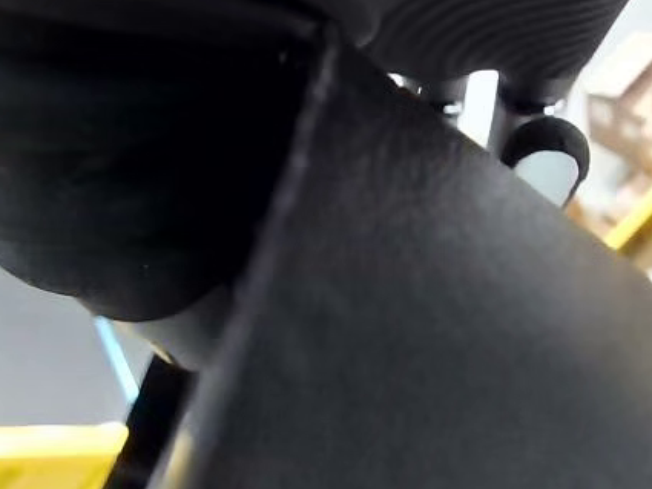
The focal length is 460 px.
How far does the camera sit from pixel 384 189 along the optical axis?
76 millimetres

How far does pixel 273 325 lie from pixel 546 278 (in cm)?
6.4

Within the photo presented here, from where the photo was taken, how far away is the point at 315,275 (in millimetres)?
72

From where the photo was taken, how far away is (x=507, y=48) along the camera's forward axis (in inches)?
3.27

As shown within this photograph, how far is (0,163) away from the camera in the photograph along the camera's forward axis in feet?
0.19

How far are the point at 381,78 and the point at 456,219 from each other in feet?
0.10

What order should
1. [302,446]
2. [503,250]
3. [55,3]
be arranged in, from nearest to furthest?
[55,3] < [302,446] < [503,250]

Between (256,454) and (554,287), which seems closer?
(256,454)

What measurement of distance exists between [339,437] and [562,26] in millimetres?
78

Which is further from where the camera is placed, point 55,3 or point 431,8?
point 431,8

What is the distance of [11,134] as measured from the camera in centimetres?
5.3

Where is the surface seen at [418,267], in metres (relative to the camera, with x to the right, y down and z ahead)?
(0.018, 0.004, 0.087)

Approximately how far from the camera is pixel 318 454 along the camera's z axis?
2.69 inches

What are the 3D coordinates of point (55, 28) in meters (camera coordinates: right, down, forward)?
(-0.027, -0.022, 0.049)

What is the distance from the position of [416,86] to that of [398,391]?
61 mm

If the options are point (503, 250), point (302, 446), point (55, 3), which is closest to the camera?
point (55, 3)

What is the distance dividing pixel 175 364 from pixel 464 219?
0.06 meters

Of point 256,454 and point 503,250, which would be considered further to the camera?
point 503,250

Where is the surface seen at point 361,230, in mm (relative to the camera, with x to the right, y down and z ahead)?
(6, -2, 77)

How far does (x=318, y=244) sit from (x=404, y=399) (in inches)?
1.61

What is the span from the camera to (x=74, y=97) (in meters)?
0.05

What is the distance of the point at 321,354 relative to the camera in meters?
0.07

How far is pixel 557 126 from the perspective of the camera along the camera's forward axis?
0.430 ft
